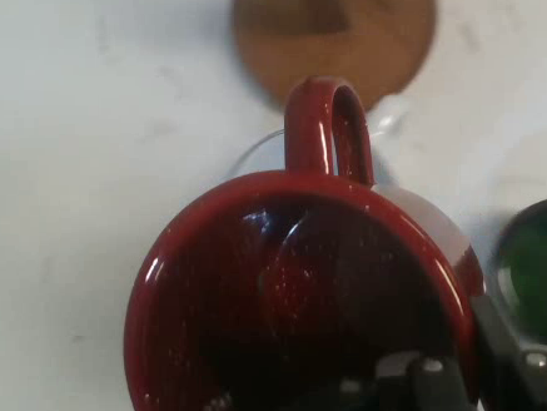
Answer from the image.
Of the two, the spot at x=149, y=379 and the red mug seen at x=296, y=316, the farther is the red mug seen at x=296, y=316.
In camera coordinates, the spot at x=115, y=156 has a depth of 22.7 inches.
The estimated distance from the red mug seen at x=296, y=316 to the spot at x=500, y=263 is 11.0 inches.
In this image, the depth of the spot at x=457, y=162 is roughly 20.4 inches.
The distance separating the spot at x=115, y=156 and the spot at x=149, y=379 is roughly 15.5 inches.
In this image, the depth of the spot at x=43, y=243 is roughly 22.9 inches.
Measured in 3D, the distance from the spot at x=457, y=162 to the spot at x=332, y=281 is 12.1 inches.
